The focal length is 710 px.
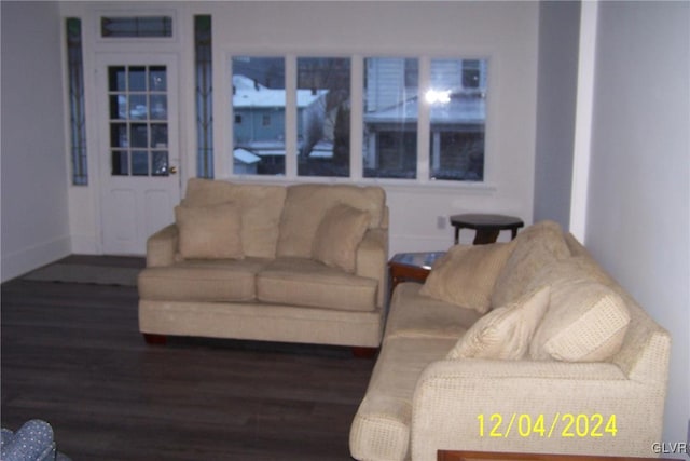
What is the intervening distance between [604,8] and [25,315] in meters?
4.28

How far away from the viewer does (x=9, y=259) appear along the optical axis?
6051 millimetres

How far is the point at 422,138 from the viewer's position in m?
6.87

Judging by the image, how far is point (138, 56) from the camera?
22.6 ft

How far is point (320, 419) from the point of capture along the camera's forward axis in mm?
3420

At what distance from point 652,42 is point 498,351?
142 cm

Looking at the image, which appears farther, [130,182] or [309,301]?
[130,182]

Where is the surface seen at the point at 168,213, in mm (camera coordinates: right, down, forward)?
(-1766, -173, 7082)

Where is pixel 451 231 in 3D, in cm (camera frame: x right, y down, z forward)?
(103, 1, 688)

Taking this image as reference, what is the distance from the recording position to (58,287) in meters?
5.83

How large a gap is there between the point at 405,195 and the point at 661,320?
14.4ft

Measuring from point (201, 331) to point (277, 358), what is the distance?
0.52m

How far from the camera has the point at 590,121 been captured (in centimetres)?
402

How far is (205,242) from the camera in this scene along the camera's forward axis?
4.67 m

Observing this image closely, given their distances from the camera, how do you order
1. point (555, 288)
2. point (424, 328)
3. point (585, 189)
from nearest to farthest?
point (555, 288) < point (424, 328) < point (585, 189)

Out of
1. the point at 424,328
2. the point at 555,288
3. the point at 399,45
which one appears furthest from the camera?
the point at 399,45

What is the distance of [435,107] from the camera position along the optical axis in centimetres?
684

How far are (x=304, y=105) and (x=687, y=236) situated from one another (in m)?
5.08

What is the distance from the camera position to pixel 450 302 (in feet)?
12.4

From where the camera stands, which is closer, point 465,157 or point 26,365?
point 26,365

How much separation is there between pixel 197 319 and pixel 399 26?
12.0ft

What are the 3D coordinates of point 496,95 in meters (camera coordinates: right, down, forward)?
(1.43, -1.27, 6.66)

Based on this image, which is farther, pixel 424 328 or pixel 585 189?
pixel 585 189
